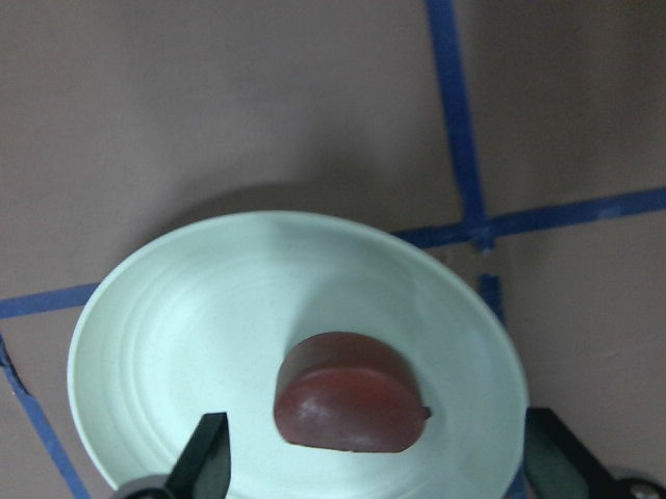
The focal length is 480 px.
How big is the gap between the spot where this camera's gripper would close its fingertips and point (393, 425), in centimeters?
3.5

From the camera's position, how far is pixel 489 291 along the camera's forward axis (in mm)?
211

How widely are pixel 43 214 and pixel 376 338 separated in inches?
6.15

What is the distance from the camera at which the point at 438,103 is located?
0.605ft

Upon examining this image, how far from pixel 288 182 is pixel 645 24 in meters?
0.143

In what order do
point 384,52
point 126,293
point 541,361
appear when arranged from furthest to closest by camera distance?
1. point 541,361
2. point 126,293
3. point 384,52

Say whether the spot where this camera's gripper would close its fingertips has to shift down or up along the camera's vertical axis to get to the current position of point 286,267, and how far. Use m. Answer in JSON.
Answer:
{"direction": "up", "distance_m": 0.050}

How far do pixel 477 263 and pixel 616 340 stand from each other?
0.075m

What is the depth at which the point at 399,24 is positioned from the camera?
0.577 ft

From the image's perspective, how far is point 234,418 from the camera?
238 mm

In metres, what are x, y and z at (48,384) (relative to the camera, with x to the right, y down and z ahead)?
(-0.147, 0.068, 0.246)

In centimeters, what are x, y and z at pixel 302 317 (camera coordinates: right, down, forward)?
(-1.5, 3.0, 21.6)

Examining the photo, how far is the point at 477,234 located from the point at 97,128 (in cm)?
16.2

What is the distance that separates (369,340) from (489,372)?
52 mm

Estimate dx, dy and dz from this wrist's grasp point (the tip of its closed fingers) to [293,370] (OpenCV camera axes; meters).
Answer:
(-0.029, -0.010, 0.033)

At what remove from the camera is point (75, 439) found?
0.259 metres

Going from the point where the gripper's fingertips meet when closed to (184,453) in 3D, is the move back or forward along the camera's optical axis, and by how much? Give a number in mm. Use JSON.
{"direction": "back", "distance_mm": 39}

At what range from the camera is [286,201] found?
0.201 m

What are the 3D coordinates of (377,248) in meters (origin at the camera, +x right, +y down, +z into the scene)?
(0.016, -0.001, 0.192)

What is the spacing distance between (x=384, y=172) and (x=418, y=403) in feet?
0.308

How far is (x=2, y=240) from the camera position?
0.217m

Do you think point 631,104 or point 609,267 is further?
point 609,267

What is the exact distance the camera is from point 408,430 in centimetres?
19.3

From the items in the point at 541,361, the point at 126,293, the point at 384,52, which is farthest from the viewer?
the point at 541,361

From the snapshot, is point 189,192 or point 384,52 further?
point 189,192

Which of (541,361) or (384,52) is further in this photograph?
(541,361)

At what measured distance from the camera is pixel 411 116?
18.7 cm
